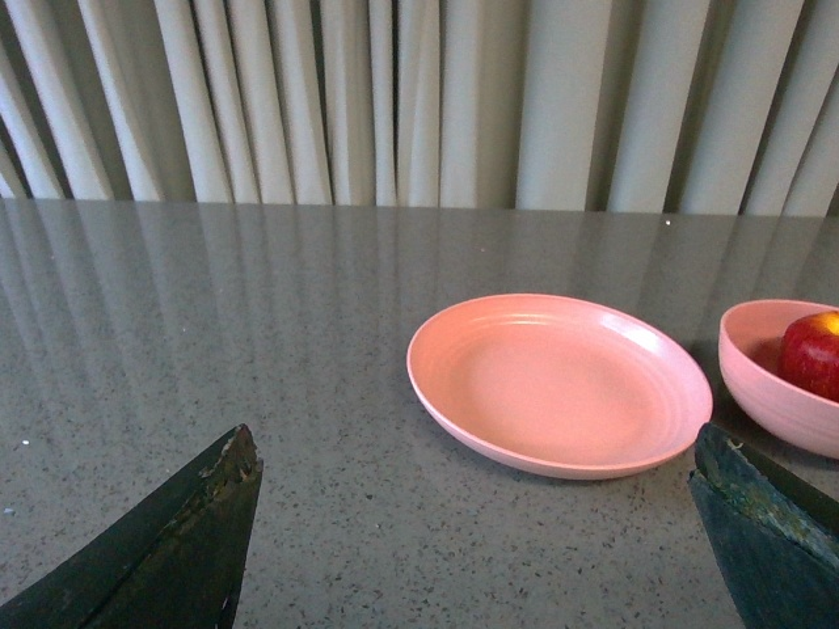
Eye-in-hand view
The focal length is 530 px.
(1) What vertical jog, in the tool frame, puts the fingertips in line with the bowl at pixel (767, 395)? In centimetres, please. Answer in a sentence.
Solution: In the tool frame, the vertical correction needed to align with the bowl at pixel (767, 395) is 11.1 centimeters down.
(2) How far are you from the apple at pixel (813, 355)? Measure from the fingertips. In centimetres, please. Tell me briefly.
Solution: 31.3 centimeters.
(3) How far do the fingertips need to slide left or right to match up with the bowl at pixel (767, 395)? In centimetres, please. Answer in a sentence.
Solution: It comes to 18.6 centimeters to the right.
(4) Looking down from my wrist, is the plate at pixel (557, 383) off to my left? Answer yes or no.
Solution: No
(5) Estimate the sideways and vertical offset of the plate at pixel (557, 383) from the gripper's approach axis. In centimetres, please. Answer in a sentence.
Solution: Move 8.9 centimeters to the right and 15.1 centimeters down.
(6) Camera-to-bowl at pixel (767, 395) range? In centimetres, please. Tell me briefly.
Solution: 28.9 centimeters.
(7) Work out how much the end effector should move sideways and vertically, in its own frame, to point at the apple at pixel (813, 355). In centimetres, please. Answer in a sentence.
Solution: The sideways and vertical offset from the gripper's axis to the apple at pixel (813, 355) is 23.0 centimeters to the right and 10.5 centimeters down.
